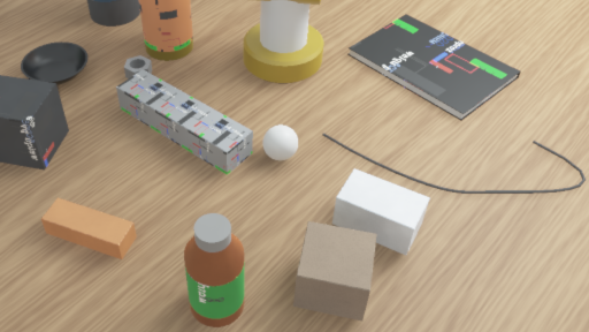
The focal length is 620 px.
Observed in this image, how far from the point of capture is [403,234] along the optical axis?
24.18 inches

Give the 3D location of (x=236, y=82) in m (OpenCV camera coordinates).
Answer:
(-0.077, -0.109, 0.809)

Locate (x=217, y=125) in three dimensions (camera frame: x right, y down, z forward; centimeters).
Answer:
(-8.7, -4.6, 69.6)

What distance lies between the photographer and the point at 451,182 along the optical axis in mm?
706

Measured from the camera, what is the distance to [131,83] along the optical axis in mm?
740

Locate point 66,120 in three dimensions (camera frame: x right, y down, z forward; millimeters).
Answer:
(-272, -54, 715)

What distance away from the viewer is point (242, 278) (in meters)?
0.54

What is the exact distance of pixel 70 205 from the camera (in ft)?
2.03

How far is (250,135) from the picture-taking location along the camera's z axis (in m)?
0.69

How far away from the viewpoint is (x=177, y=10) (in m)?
0.79

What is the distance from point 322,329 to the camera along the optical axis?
1.869 ft

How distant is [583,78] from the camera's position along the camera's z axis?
84.7cm
